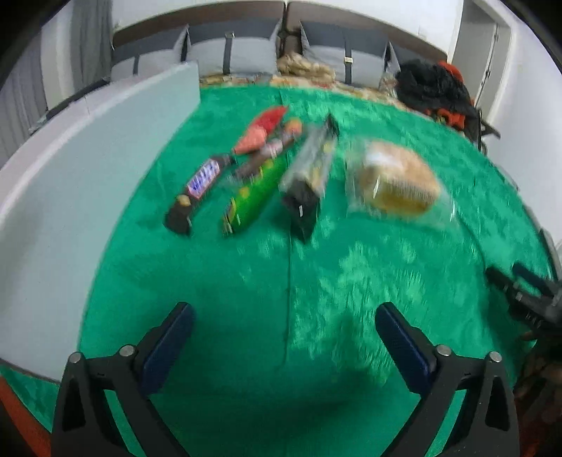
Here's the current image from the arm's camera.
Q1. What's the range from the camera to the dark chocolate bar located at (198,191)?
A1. approximately 167 millimetres

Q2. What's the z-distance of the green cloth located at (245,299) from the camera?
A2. approximately 135 millimetres

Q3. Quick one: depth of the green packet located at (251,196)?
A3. approximately 164 millimetres

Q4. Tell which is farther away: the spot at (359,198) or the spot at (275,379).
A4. the spot at (359,198)

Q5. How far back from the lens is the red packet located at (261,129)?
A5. approximately 233 millimetres

